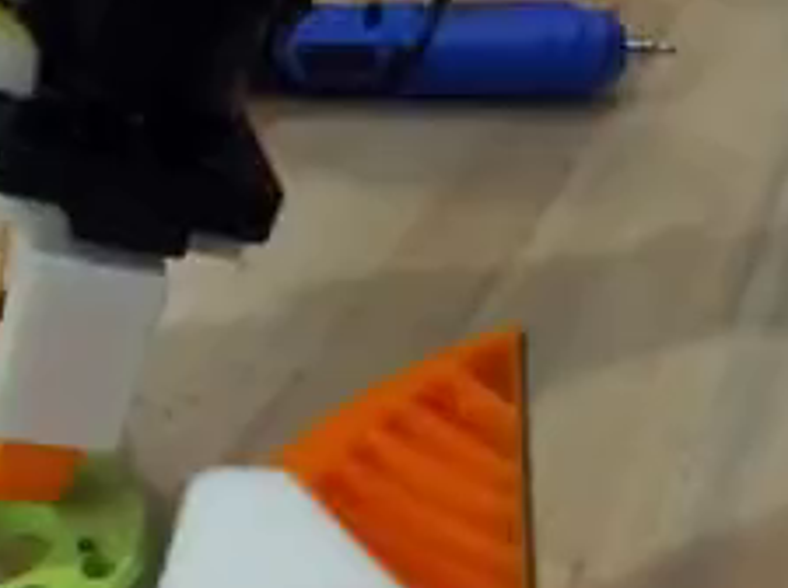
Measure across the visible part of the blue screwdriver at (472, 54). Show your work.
Actual span ≈ 4.3 cm
Edge pixels: (472, 1), (472, 96)
Apparent span = 96 − 1 = 95 px
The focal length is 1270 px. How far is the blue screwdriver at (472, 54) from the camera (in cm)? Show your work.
Depth = focal length × actual span / apparent span = 1270 × 4.3 / 95 = 57.5 cm
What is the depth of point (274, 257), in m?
0.500
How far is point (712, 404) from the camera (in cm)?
44.0
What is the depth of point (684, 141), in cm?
58.5
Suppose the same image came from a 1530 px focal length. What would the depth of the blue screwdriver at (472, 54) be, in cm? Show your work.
Depth = focal length × actual span / apparent span = 1530 × 4.3 / 95 = 69.3 cm
